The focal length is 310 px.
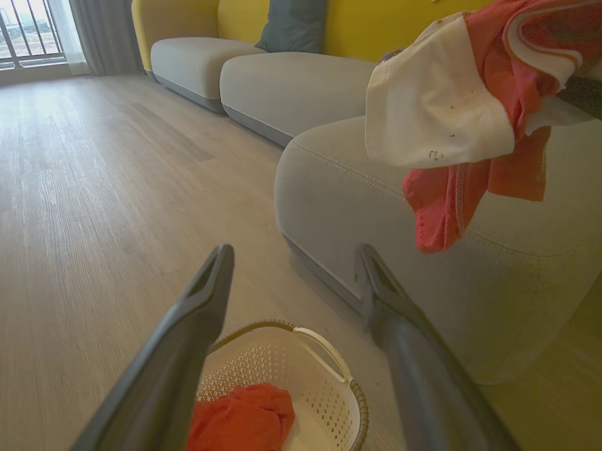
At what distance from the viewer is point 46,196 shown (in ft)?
3.374

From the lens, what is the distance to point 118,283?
0.733m

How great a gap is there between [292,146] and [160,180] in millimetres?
712

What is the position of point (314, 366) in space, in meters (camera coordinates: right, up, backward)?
(0.020, -0.214, -0.474)

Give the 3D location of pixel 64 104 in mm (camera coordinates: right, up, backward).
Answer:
(-1509, 769, -1902)

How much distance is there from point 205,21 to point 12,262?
2.238m

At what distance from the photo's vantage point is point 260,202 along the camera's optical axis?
3.430 ft

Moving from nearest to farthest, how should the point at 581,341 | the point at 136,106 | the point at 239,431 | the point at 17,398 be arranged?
the point at 239,431 < the point at 17,398 < the point at 581,341 < the point at 136,106

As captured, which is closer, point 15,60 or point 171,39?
point 171,39

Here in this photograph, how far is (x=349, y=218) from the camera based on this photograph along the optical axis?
0.540m

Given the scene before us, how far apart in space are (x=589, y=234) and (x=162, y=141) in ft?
5.009

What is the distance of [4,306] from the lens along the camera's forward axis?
2.183ft

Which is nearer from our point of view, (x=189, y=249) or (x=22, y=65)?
(x=189, y=249)

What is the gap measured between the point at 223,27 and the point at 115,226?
6.679ft

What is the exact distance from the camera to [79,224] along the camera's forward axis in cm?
90.9

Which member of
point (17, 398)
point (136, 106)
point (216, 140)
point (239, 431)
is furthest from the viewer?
point (136, 106)

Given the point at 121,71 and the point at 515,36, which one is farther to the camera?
the point at 121,71

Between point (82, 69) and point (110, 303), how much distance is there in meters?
2.918

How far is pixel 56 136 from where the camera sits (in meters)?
1.464

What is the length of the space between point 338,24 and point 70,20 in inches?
96.76

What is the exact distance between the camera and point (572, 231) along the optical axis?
389 mm

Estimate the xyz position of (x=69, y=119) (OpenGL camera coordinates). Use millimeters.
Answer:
(-1286, 591, -1669)

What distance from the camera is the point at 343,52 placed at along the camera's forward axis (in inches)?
58.21
